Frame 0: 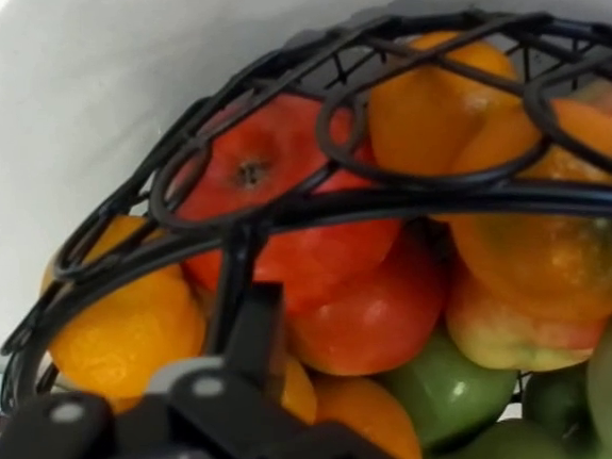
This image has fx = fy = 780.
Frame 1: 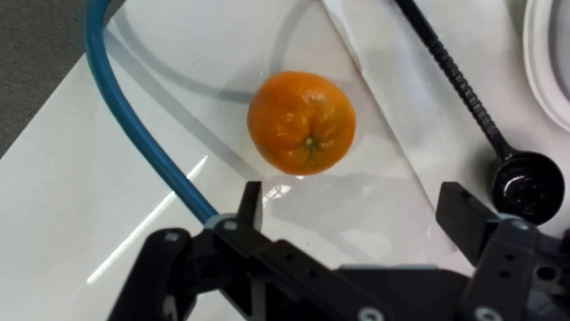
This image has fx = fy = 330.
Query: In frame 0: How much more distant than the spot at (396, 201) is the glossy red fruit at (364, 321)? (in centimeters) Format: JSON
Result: {"estimate_cm": 6.8}
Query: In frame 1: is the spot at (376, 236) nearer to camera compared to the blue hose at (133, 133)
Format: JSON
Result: {"estimate": false}
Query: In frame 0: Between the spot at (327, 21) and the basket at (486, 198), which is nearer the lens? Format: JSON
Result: {"estimate": "basket at (486, 198)"}
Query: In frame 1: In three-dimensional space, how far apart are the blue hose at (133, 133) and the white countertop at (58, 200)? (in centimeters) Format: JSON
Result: {"estimate_cm": 10.2}
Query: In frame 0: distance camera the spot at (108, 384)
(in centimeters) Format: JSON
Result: {"estimate_cm": 20.7}
